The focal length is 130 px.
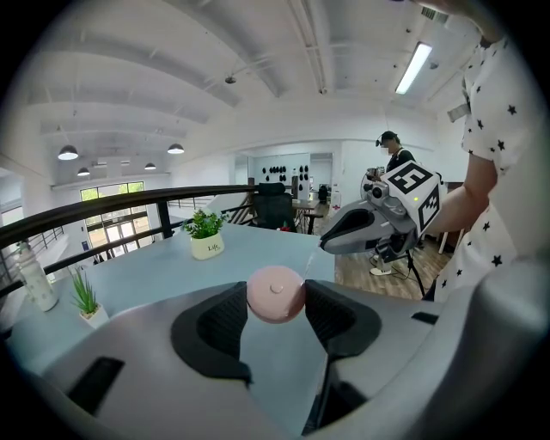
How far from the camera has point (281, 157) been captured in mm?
4668

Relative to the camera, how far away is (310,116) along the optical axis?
107.84 inches

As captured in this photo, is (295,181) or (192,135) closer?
(295,181)

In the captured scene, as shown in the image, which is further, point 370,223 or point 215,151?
point 215,151

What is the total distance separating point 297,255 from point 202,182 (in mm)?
5173

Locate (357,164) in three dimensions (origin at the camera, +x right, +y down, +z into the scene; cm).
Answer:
(214.4, -144.2, 292.1)

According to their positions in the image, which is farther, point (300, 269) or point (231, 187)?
point (231, 187)

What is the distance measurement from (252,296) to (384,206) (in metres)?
0.208

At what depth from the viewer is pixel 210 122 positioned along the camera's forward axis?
3649 mm

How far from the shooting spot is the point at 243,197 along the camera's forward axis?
323.9 cm

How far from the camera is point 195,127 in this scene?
377.7 centimetres

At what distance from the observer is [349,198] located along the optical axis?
326.4cm

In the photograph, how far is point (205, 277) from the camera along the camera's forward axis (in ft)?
1.092

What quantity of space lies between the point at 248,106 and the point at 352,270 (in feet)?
15.716

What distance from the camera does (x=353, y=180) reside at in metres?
3.094

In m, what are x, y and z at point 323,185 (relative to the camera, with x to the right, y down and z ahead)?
(1.753, -1.268, 4.534)

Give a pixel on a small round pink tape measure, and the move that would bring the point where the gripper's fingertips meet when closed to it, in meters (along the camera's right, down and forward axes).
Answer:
(275,293), offset (-0.008, 0.004, -0.017)

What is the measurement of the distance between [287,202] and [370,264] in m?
1.518
